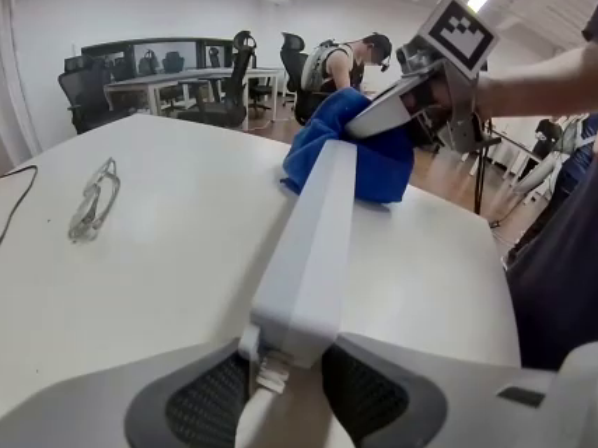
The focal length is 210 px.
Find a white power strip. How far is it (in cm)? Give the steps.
Position in the image: (307, 240)
Edge pixels: (280, 237), (346, 264)
Size in pixels = √((346 − 280)² + (264 − 237)²) = 71 px
True size ≈ 3.3 cm
Distance from the camera = focal length × true size ÷ size in pixels = 210 × 3.3 ÷ 71 = 9.8 cm
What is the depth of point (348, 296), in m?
0.135
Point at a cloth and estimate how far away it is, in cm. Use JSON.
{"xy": [376, 175], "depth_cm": 21.1}
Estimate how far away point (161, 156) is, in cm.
27.1
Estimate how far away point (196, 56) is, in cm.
314.0
